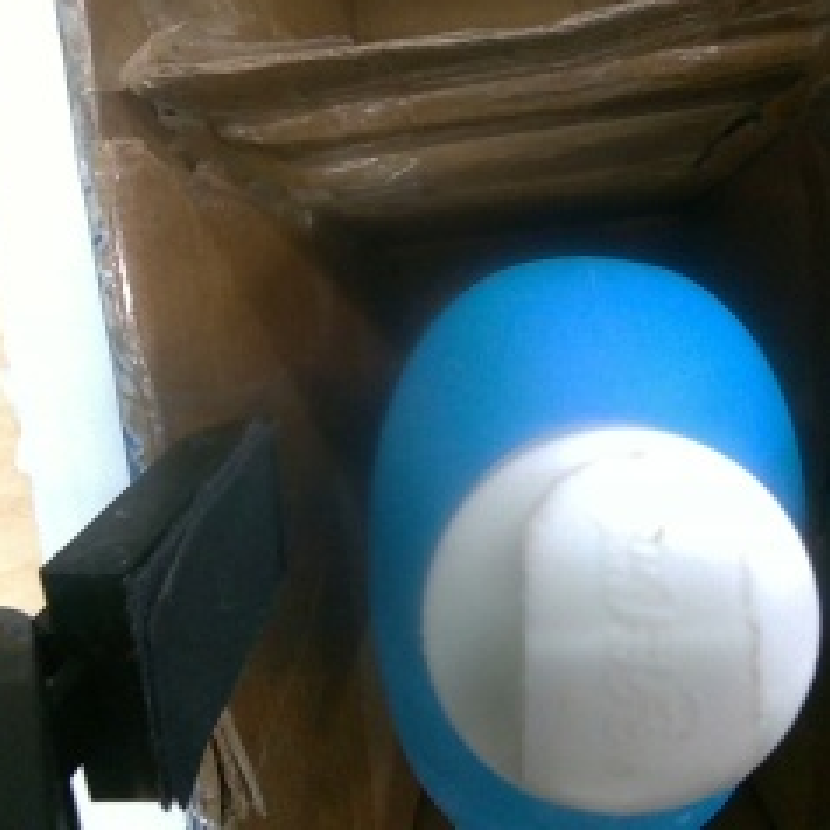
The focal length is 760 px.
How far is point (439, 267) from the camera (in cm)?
23.8
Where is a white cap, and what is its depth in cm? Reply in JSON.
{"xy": [618, 621], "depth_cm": 5.6}
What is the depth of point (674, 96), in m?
0.116
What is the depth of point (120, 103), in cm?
9.1
